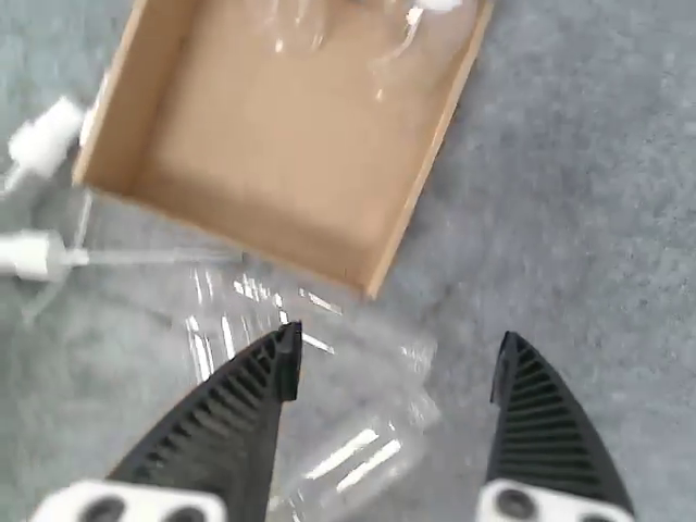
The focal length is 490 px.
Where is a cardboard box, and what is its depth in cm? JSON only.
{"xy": [269, 151], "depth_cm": 28.8}
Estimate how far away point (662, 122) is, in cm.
30.9
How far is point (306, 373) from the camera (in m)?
0.286
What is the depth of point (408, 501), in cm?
29.0
